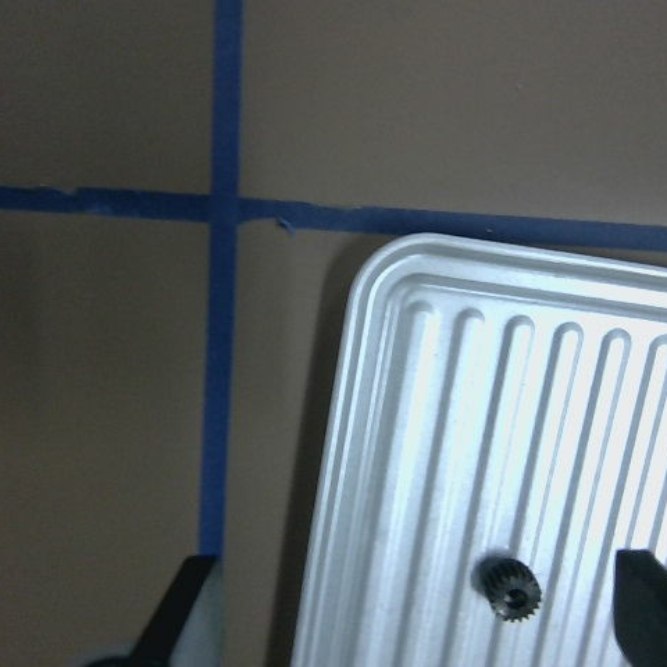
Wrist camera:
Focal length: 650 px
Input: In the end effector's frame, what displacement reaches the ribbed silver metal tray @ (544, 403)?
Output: About 5.9 cm to the right, 1.9 cm up and 10.1 cm forward.
